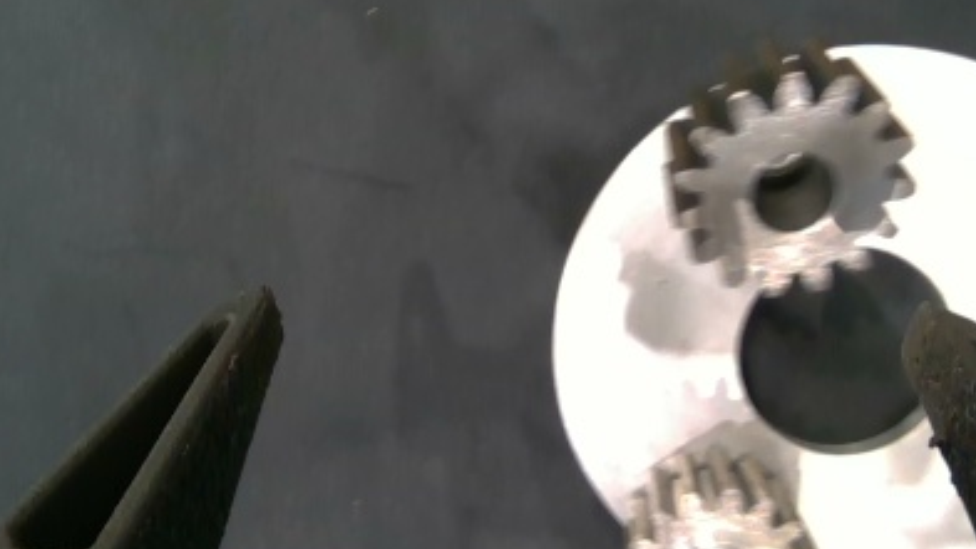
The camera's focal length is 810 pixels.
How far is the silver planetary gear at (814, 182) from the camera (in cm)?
14.1
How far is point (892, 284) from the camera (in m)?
0.189
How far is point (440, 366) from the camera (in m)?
0.208
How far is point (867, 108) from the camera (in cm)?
13.4
